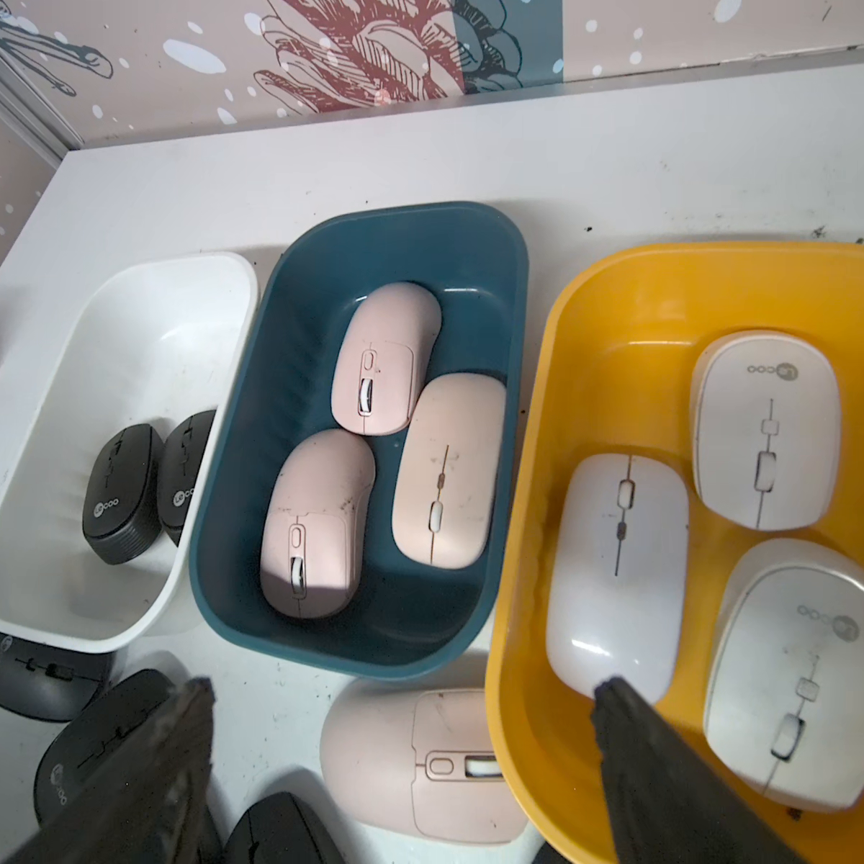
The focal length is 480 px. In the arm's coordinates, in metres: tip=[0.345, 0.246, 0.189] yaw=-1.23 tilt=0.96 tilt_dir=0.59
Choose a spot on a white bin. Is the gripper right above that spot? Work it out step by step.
White bin: pixel (158, 268)
Going straight down, the gripper lands at: (498, 692)
Error right in the image ≈ -0.244 m
Error up in the image ≈ 0.269 m
Image right, in the arm's axes = (cos(yaw), sin(yaw)) = (cos(-1.23), sin(-1.23)) = (0.334, -0.942)
Image up, in the arm's axes = (-sin(yaw), cos(yaw)) = (0.942, 0.334)
Move = error right * image right + error up * image up = -0.244 * (0.334, -0.942) + 0.269 * (0.942, 0.334) = (0.172, 0.320) m
Goal = tip + move = (0.345, 0.246) + (0.172, 0.320) = (0.517, 0.566) m
Distance to move = sqrt(0.172^2 + 0.320^2) = 0.363 m
Lined up (within 0.02 m)? 0.363 >= 0.02, so no
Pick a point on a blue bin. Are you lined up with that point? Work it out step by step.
Blue bin: pixel (464, 214)
Going straight down, the gripper lands at: (498, 692)
Error right in the image ≈ -0.002 m
Error up in the image ≈ 0.234 m
Image right, in the arm's axes = (cos(yaw), sin(yaw)) = (cos(-1.23), sin(-1.23)) = (0.334, -0.942)
Image up, in the arm's axes = (-sin(yaw), cos(yaw)) = (0.942, 0.334)
Move = error right * image right + error up * image up = -0.002 * (0.334, -0.942) + 0.234 * (0.942, 0.334) = (0.220, 0.080) m
Goal = tip + move = (0.345, 0.246) + (0.220, 0.080) = (0.565, 0.326) m
Distance to move = sqrt(0.220^2 + 0.080^2) = 0.234 m
Lined up (within 0.02 m)? 0.234 >= 0.02, so no
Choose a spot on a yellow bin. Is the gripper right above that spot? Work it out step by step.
Yellow bin: pixel (838, 253)
Going straight down, the gripper lands at: (498, 692)
Error right in the image ≈ 0.159 m
Error up in the image ≈ 0.161 m
Image right, in the arm's axes = (cos(yaw), sin(yaw)) = (cos(-1.23), sin(-1.23)) = (0.334, -0.942)
Image up, in the arm's axes = (-sin(yaw), cos(yaw)) = (0.942, 0.334)
Move = error right * image right + error up * image up = 0.159 * (0.334, -0.942) + 0.161 * (0.942, 0.334) = (0.205, -0.096) m
Goal = tip + move = (0.345, 0.246) + (0.205, -0.096) = (0.550, 0.150) m
Distance to move = sqrt(0.205^2 + (-0.096)^2) = 0.226 m
Lined up (within 0.02 m)? 0.226 >= 0.02, so no
